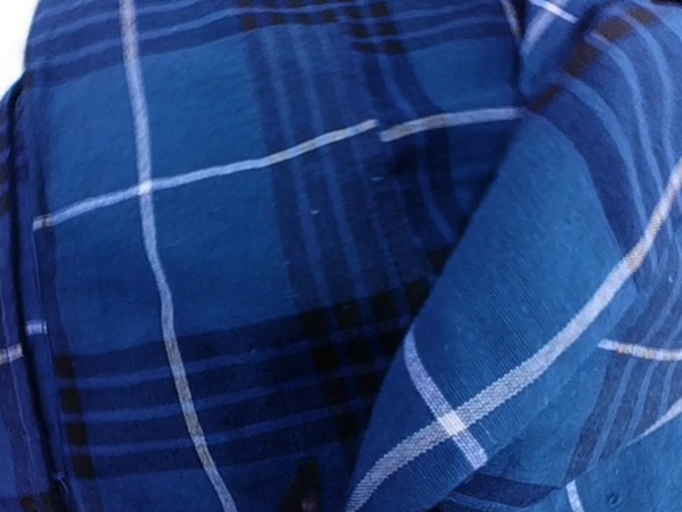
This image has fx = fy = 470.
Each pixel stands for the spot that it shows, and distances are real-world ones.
The distance from the spot at (657, 180) to the spot at (530, 331) is 5.5 centimetres.
A string stretched from the spot at (544, 206) to the spot at (157, 268) would measure 9.8 centimetres.
The Euclidean distance from the spot at (29, 132) to the spot at (50, 33) measures 3.7 centimetres.
The photo places the spot at (29, 132) at a depth of 12.3 centimetres.
For the spot at (50, 33) versus the spot at (530, 331), closer to the camera is the spot at (530, 331).
In camera coordinates, the spot at (79, 34) has a depth of 12.8 centimetres.
Between the spot at (657, 180) and the spot at (157, 268), the one that lies farther from the camera is the spot at (157, 268).
